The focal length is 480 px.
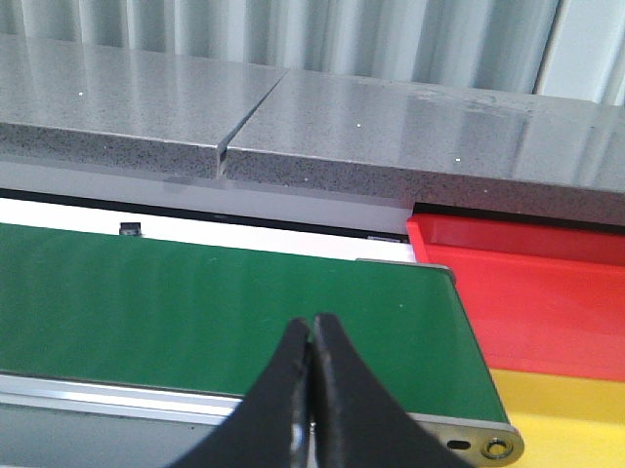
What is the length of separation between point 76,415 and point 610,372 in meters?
0.344

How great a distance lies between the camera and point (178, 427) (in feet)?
0.828

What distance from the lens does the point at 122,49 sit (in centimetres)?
106.8

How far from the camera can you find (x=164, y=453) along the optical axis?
26.2 cm

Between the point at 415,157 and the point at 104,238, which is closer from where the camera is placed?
the point at 104,238

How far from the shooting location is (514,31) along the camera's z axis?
1.043 meters

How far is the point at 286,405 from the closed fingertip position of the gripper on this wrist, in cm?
4.1

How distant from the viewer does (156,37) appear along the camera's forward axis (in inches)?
44.62

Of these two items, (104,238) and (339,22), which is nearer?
(104,238)

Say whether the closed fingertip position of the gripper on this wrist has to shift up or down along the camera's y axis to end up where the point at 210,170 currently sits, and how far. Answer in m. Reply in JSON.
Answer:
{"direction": "up", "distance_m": 0.090}

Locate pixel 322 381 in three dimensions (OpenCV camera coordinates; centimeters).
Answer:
(0.2, 2.9, 8.7)

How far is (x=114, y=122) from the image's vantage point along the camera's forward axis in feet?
1.834

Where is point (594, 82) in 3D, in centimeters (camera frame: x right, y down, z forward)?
(60.3, -29.8, 102.8)

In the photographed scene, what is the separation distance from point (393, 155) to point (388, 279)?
0.741ft

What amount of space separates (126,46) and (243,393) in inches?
42.97

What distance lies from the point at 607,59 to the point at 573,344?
83.7cm

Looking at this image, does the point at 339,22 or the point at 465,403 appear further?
the point at 339,22

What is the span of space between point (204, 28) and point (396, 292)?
96.7cm

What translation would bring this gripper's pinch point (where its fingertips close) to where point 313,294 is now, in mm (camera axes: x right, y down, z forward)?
(0, 18, 217)

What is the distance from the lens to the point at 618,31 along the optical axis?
98.2 centimetres

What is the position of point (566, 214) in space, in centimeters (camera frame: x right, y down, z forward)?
(27.5, -0.8, 51.9)

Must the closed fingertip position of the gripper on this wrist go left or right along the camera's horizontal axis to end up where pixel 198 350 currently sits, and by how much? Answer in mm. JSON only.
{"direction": "left", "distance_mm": 66}

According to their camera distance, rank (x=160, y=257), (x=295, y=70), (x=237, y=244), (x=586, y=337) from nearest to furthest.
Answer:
(x=160, y=257) → (x=586, y=337) → (x=237, y=244) → (x=295, y=70)

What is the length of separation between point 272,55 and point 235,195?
2.226 ft

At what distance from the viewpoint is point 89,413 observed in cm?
25.0

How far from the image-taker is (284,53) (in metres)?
1.103

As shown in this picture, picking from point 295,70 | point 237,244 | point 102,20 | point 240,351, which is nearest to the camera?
point 240,351
